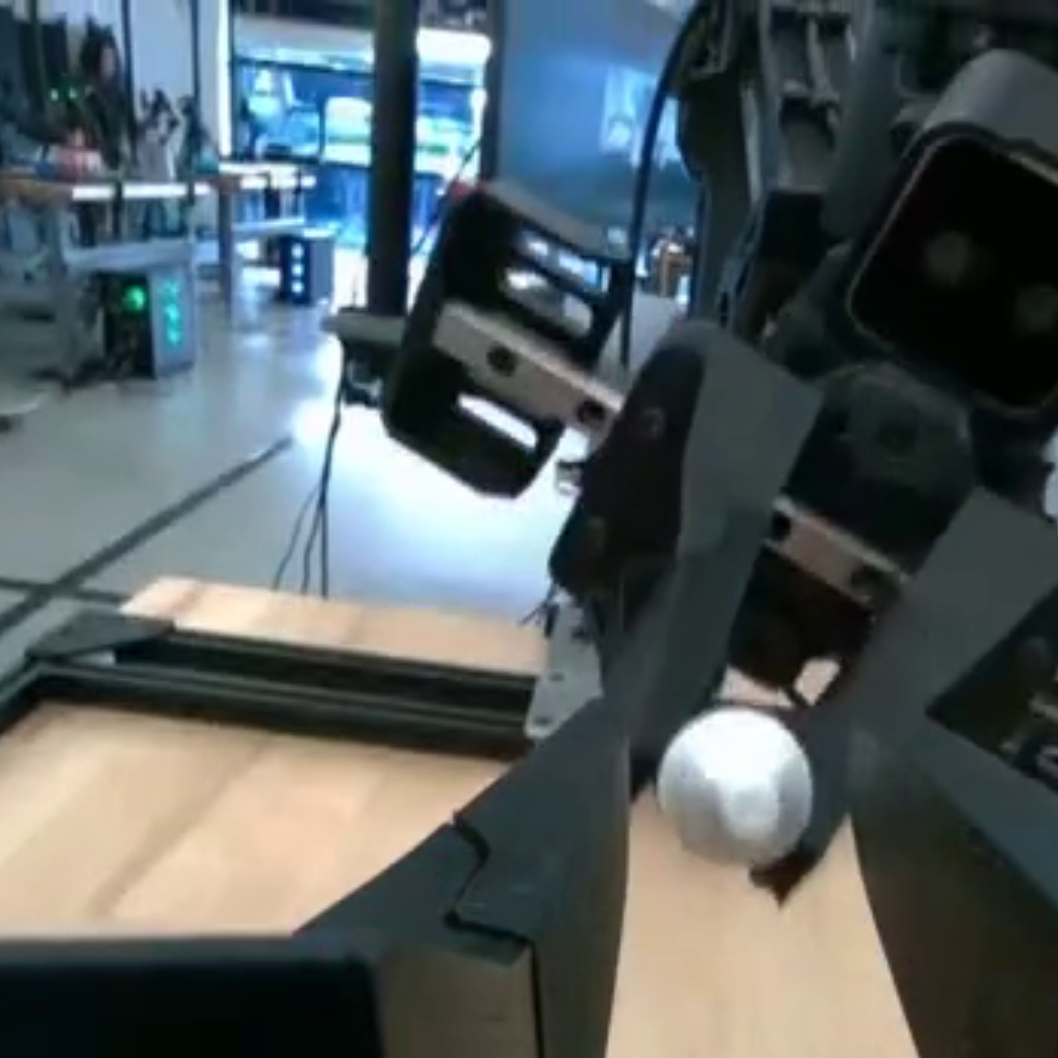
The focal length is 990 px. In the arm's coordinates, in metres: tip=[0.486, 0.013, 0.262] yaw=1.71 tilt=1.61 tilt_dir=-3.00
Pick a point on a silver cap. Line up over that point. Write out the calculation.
Silver cap: at (731, 779)
Going straight down, the gripper lands at: (727, 758)
Gap right in the image: about 0.001 m
Gap up in the image: about -0.002 m
Image right, in the arm's axes = (cos(yaw), sin(yaw)) = (cos(1.71), sin(1.71)) = (-0.139, 0.990)
Image up, in the arm's axes = (-sin(yaw), cos(yaw)) = (-0.990, -0.139)
Move = gap right * image right + gap up * image up = 0.001 * (-0.139, 0.990) + (-0.002) * (-0.990, -0.139) = (0.002, 0.001) m
New position = tip + move = (0.486, 0.013) + (0.002, 0.001) = (0.488, 0.014) m
Length of the move = sqrt(0.002^2 + 0.001^2) = 0.002 m
Lined up to begin with (within 0.02 m)? 0.002 < 0.02, so yes
